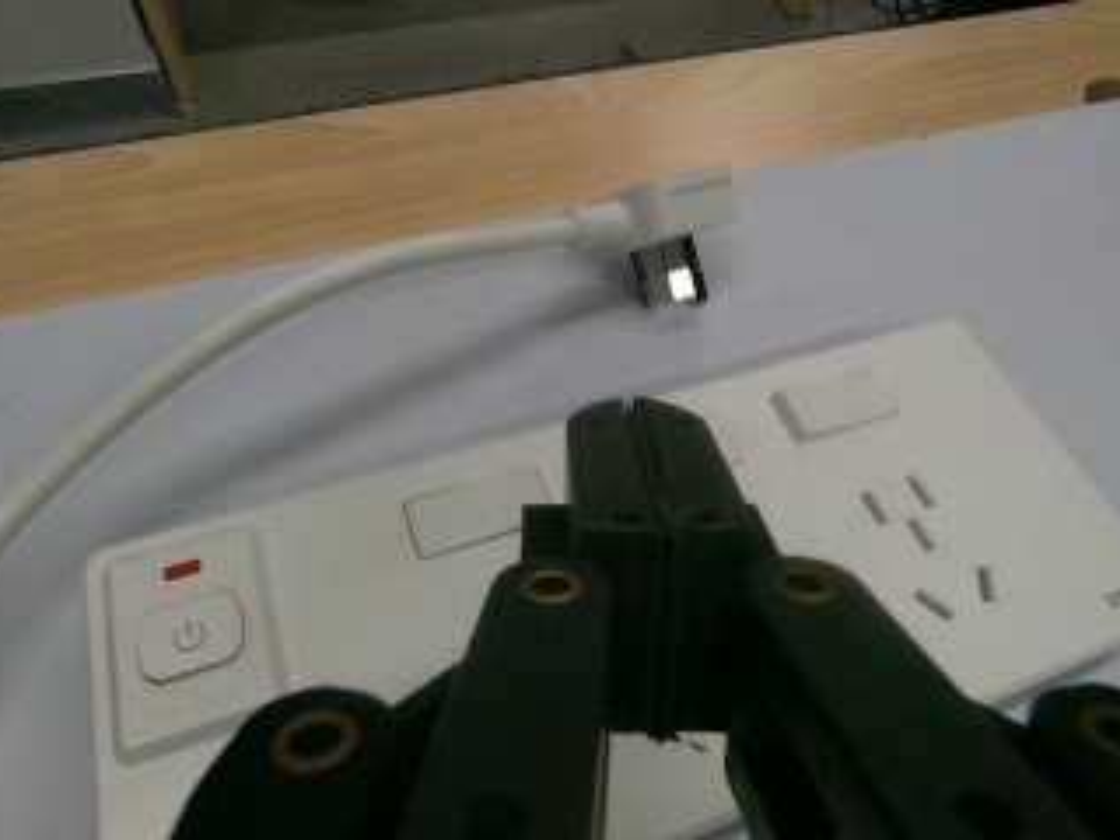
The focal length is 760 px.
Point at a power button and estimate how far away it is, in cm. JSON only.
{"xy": [190, 635], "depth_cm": 13.8}
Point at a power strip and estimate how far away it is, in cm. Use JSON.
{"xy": [908, 474], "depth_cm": 17.2}
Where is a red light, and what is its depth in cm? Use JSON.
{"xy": [180, 568], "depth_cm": 14.5}
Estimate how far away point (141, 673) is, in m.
0.134
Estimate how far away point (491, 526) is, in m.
0.156
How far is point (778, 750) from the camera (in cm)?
6.8
